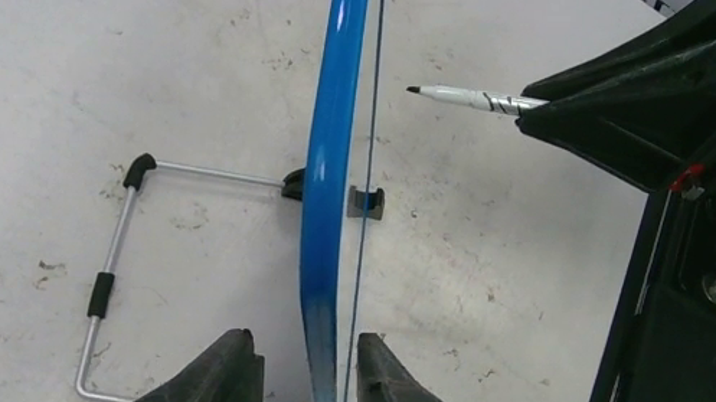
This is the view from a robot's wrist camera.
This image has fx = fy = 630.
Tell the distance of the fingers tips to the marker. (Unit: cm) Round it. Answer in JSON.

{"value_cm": 23}

